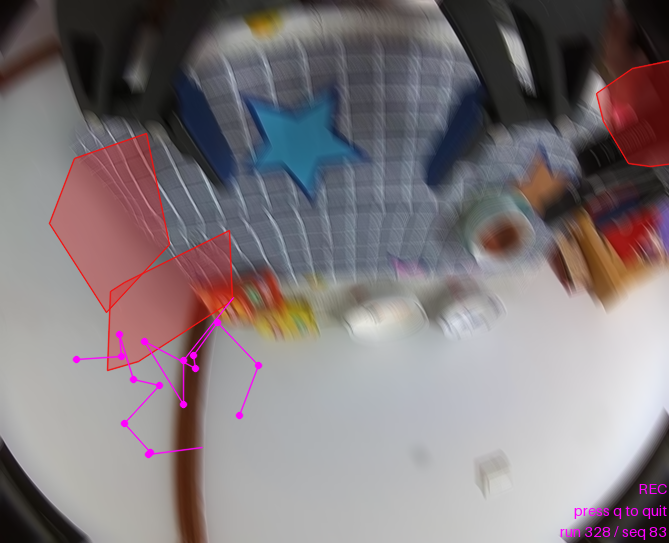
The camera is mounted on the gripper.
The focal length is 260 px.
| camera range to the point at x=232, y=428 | 551 millimetres. |
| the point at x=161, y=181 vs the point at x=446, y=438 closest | The point at x=161, y=181. |
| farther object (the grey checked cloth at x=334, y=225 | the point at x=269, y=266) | The point at x=269, y=266. |
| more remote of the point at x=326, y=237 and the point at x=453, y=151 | The point at x=326, y=237. |
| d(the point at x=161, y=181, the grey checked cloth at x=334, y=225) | 298 millimetres. |
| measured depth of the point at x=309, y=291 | 594 millimetres. |
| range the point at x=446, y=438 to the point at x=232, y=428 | 565 millimetres. |
